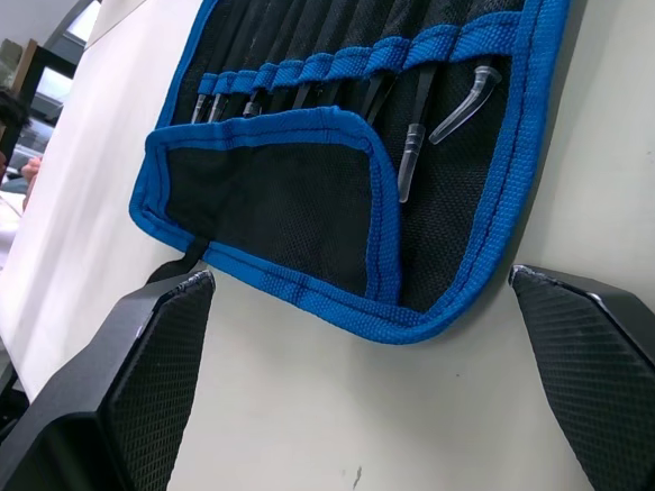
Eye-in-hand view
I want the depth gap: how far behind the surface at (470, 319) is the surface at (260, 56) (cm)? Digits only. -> 10.0
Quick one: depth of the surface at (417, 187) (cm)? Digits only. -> 11.9
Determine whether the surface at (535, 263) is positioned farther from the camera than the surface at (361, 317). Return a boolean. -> False
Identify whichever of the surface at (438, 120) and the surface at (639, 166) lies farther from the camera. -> surface at (438, 120)
